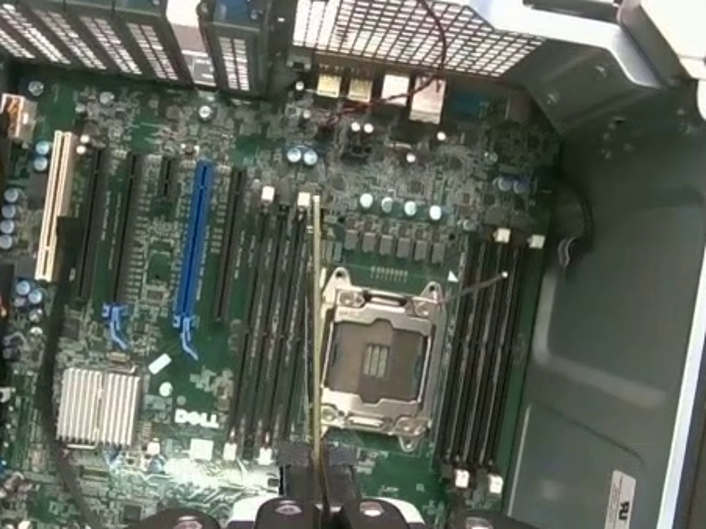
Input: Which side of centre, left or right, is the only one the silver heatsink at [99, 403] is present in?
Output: left
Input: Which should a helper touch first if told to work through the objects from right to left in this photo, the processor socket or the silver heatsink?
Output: the processor socket
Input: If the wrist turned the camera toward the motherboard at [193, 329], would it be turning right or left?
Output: left
